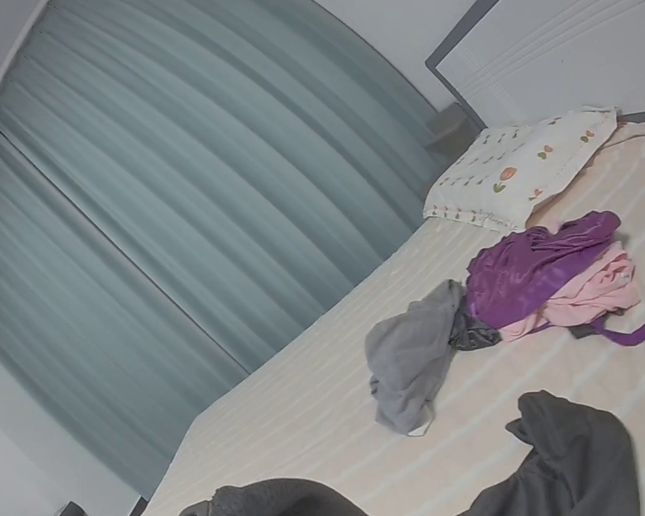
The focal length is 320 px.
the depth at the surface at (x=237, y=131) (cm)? 160 cm.
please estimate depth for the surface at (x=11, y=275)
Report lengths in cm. 161 cm.
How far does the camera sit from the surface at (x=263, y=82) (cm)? 158 cm.
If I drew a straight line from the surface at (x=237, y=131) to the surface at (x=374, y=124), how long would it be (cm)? 67 cm.
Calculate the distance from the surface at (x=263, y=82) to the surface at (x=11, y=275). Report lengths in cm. 209 cm.
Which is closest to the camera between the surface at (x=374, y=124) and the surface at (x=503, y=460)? The surface at (x=503, y=460).
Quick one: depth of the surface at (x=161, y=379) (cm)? 178 cm.
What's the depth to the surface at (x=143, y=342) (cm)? 174 cm.
